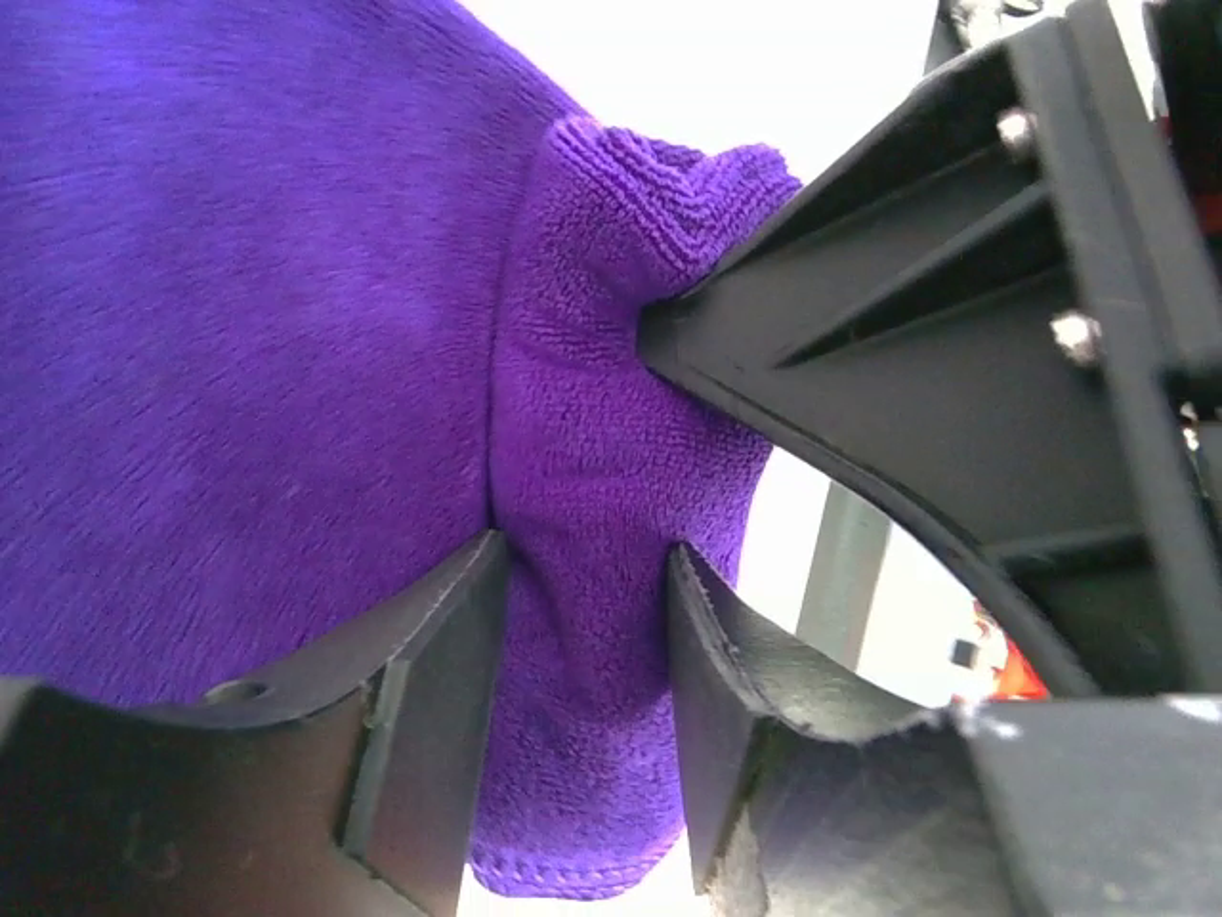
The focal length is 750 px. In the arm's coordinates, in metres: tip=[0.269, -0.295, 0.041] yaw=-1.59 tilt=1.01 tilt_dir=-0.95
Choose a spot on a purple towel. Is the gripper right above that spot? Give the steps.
Purple towel: pixel (329, 262)
Where the gripper would land: (581, 553)
Error right in the picture ≈ -0.034 m
Error up in the picture ≈ 0.056 m
Picture right, in the arm's axes = (cos(yaw), sin(yaw)) = (cos(-1.59), sin(-1.59)) = (-0.019, -1.000)
Picture up, in the arm's axes = (-sin(yaw), cos(yaw)) = (1.000, -0.019)
Move = error right × picture right + error up × picture up = -0.034 × (-0.019, -1.000) + 0.056 × (1.000, -0.019) = (0.057, 0.033) m
Target = tip + move = (0.269, -0.295) + (0.057, 0.033) = (0.326, -0.262) m
Length of the move = √(0.057² + 0.033²) = 0.066 m
Lined up (within 0.02 m)? 0.066 ≥ 0.02, so no
